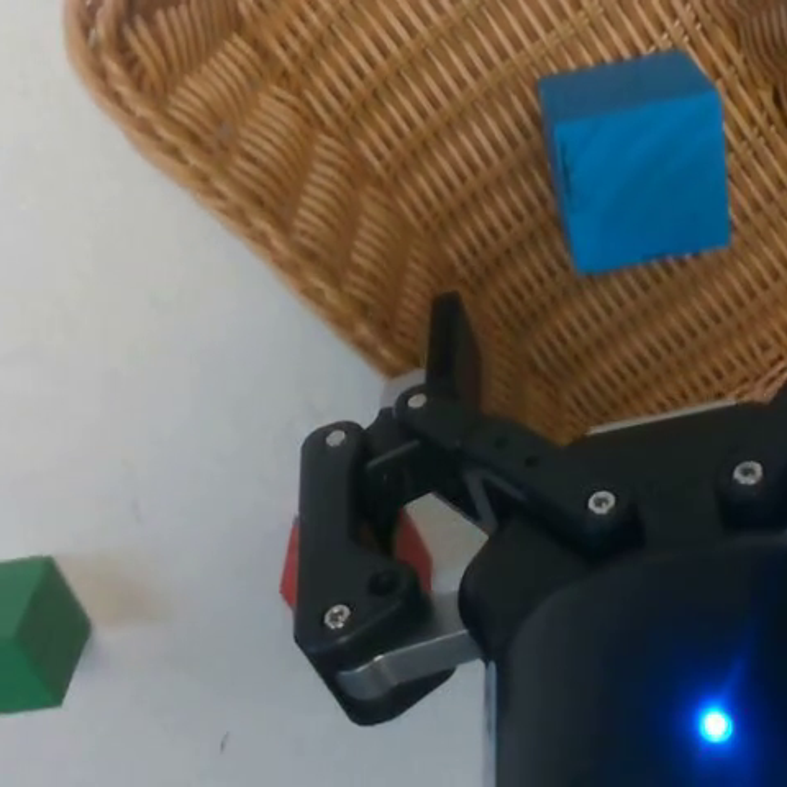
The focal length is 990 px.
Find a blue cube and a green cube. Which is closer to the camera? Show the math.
Blue cube: pixel (633, 127), depth: about 29.3 cm
Green cube: pixel (40, 623), depth: about 44.8 cm
Comparison: 29.3 < 44.8
Answer: blue cube
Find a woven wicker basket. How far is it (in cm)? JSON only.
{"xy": [359, 135], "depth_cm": 34.3}
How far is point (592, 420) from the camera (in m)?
0.417
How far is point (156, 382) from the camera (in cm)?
41.4
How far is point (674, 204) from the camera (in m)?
0.308
